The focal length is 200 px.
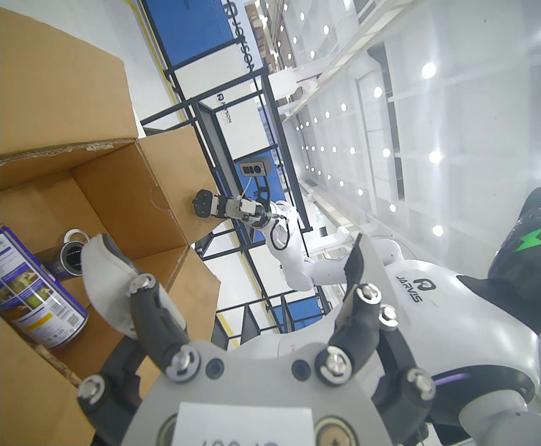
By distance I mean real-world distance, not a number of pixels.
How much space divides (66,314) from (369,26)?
18.519ft

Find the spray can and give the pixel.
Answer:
(39, 291)

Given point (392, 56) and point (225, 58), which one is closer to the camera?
point (225, 58)

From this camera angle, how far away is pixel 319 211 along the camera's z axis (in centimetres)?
657.0

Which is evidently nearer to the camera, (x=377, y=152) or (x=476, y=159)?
(x=476, y=159)

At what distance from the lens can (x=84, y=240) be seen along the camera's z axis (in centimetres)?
35.2

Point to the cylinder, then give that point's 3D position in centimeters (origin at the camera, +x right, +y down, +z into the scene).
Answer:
(72, 255), at (-25.7, 4.0, 26.8)

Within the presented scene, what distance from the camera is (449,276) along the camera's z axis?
0.37 meters

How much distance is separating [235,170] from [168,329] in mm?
1316

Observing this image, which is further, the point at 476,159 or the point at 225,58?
the point at 476,159

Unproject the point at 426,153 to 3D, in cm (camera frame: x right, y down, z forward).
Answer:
(352.6, -152.9, 407.3)

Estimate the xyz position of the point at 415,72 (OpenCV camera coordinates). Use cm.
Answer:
(307.8, -302.9, 367.2)

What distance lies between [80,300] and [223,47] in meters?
3.17

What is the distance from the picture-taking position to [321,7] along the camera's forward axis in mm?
4370

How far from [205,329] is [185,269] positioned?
11.5cm

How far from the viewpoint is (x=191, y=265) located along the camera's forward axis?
0.41 m

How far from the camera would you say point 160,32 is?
7.639ft

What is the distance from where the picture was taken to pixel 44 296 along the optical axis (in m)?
0.22

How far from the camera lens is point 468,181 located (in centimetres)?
361.5
